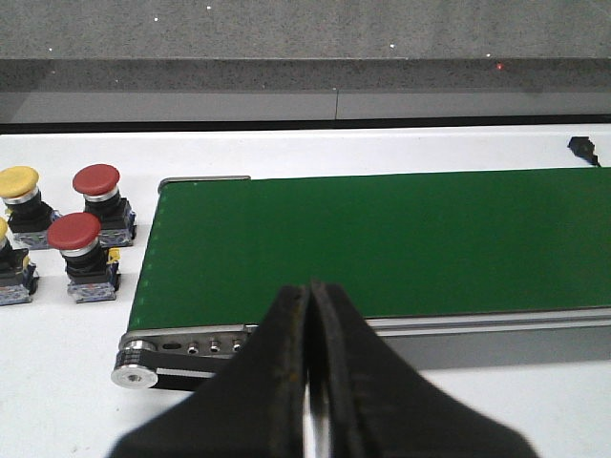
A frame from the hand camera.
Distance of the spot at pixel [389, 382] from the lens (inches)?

2.9 in

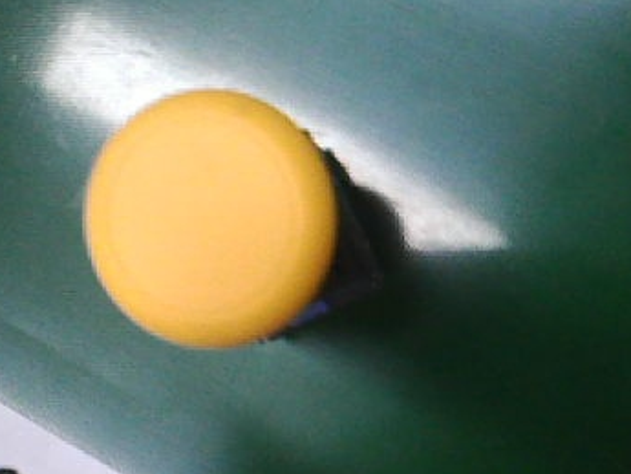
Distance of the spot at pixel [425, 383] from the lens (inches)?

7.9 in

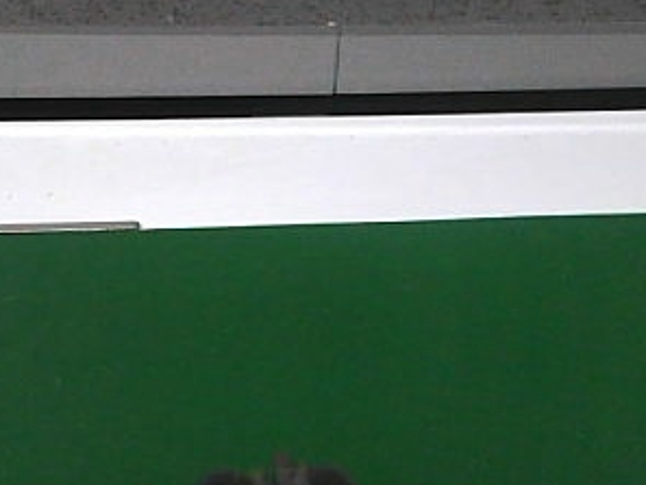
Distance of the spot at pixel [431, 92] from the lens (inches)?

23.9 in

